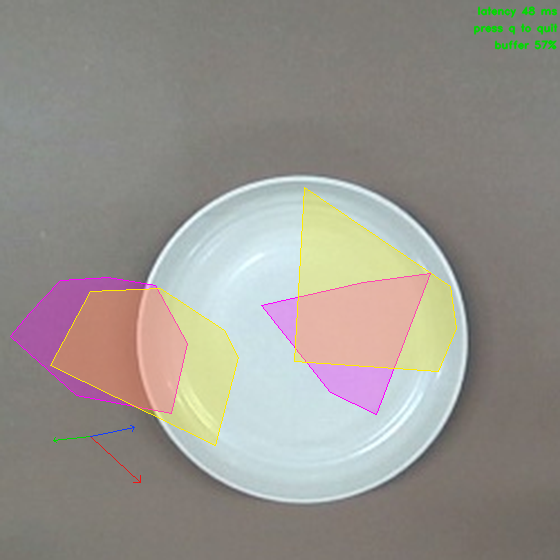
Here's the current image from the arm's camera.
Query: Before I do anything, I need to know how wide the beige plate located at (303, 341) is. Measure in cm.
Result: Around 20.0cm
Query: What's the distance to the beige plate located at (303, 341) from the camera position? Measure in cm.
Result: Around 54.1cm
